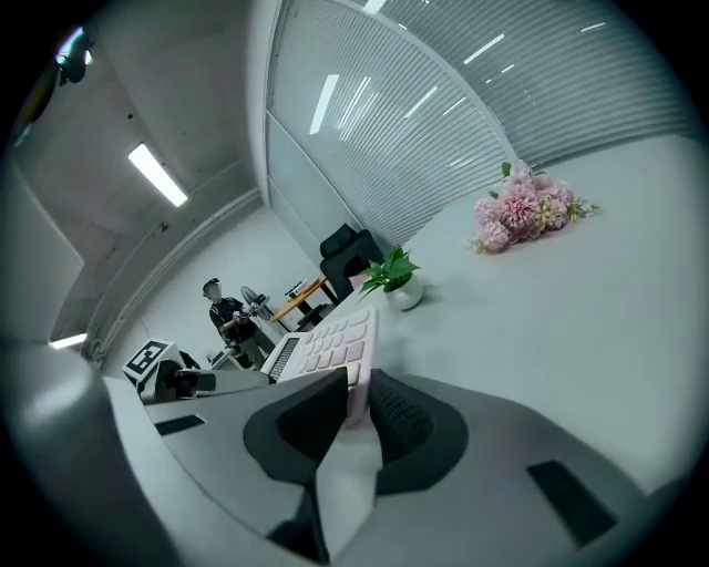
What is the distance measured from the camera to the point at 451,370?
13.6cm

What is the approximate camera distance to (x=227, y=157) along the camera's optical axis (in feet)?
7.115

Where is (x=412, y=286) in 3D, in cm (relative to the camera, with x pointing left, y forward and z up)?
(-8.2, 24.0, 0.0)

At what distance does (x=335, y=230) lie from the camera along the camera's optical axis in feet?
6.016

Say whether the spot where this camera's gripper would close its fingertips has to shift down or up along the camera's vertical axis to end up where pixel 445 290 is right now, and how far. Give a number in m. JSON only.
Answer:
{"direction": "up", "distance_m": 0.047}

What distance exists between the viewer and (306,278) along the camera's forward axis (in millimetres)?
3514

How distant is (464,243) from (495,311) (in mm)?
223

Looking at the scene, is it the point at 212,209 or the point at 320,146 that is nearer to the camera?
the point at 320,146

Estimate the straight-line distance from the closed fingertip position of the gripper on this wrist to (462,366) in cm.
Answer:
11.0

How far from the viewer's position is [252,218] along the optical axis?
3113 millimetres

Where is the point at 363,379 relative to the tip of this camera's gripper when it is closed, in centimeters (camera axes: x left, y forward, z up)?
(-1.2, 0.8, -1.6)

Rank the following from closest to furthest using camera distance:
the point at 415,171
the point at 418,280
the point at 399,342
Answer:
1. the point at 399,342
2. the point at 418,280
3. the point at 415,171

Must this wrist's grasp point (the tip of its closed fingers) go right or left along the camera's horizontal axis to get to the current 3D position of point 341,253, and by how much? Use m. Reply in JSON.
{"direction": "left", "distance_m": 0.123}

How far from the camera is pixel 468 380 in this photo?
117mm

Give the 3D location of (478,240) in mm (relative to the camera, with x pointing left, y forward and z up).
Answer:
(-210, 249, 80)

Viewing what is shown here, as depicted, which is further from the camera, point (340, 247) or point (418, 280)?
point (340, 247)

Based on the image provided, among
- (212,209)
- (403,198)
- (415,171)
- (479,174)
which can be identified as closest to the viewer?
(479,174)

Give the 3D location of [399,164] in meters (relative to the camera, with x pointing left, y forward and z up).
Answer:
(-0.228, 0.779, 0.668)

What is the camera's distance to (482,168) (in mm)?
510

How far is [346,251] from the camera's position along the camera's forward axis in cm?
132.5

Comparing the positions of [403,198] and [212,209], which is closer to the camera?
[403,198]

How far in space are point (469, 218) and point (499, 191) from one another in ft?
0.698

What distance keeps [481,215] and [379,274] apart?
187 millimetres

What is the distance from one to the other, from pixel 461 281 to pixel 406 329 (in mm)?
112

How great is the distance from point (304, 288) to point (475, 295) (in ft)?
6.044

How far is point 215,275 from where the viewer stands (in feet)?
9.347

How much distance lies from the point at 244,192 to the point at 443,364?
4248 millimetres
